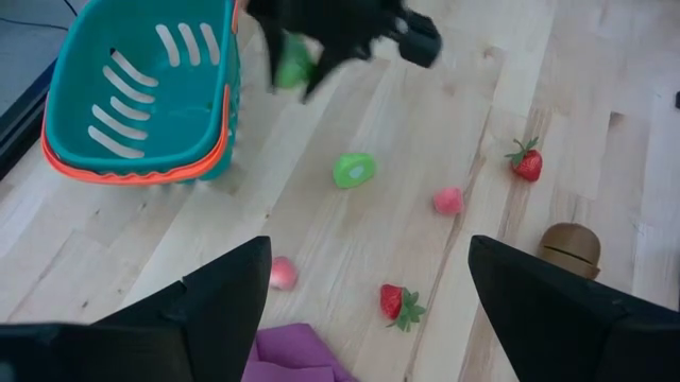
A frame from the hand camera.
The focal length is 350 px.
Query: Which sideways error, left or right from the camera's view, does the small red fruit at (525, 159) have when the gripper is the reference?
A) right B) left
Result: A
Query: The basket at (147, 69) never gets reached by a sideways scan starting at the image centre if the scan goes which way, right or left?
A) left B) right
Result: B
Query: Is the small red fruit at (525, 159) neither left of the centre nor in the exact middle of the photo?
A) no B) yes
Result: B
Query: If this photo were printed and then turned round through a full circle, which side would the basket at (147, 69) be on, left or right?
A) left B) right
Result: A
